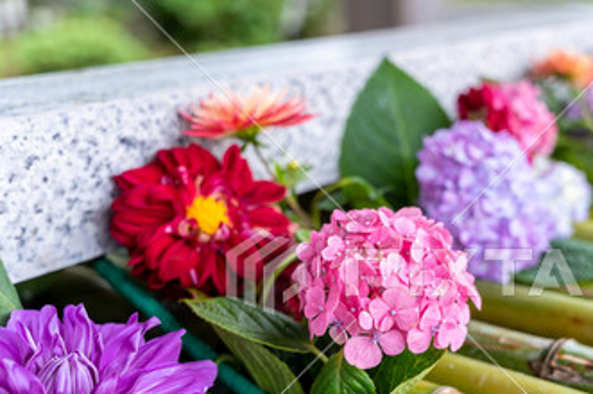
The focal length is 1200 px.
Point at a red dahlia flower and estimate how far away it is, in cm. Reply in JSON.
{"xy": [194, 217], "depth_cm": 97.9}
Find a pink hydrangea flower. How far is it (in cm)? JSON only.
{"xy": [386, 285], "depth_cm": 82.5}
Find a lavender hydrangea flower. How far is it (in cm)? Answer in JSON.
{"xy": [489, 197], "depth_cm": 110.0}
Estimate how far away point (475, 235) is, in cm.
109.3
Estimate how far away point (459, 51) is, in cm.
141.2
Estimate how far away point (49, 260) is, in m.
0.97
